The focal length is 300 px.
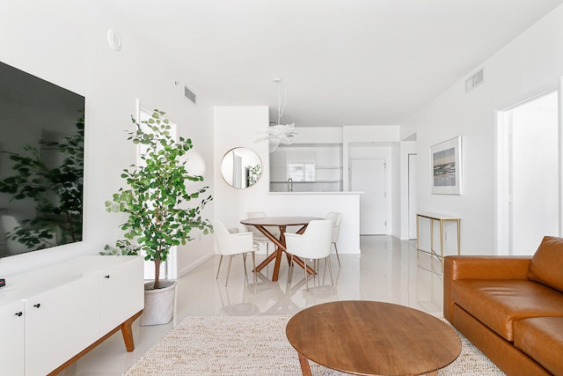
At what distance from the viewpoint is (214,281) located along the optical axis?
3775 millimetres

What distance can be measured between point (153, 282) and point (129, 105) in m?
1.69

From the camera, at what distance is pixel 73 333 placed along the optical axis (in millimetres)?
1512

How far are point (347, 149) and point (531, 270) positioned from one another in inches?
204

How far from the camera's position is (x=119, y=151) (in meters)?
2.68

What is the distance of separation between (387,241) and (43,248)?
6.27 m

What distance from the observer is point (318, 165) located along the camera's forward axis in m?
7.96

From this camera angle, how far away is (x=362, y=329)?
1.52 m

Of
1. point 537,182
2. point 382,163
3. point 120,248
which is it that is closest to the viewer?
point 120,248

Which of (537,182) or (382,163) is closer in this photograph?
(537,182)

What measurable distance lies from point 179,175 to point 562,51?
3453 millimetres

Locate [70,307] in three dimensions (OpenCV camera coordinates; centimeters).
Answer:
(-106, 60, 149)

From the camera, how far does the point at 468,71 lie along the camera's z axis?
3.97 metres

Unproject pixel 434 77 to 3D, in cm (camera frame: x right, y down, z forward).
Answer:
(215, -155, 419)

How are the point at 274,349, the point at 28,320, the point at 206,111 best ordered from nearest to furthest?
the point at 28,320, the point at 274,349, the point at 206,111

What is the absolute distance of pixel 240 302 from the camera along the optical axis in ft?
9.90

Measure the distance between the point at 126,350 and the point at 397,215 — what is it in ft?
21.2

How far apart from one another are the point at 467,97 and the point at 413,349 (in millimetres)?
3934

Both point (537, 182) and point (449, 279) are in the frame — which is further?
point (537, 182)

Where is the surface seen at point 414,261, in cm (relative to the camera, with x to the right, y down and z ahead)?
(214, 118, 477)

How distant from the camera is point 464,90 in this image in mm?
4184

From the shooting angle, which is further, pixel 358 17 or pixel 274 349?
pixel 358 17

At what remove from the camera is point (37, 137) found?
5.68ft
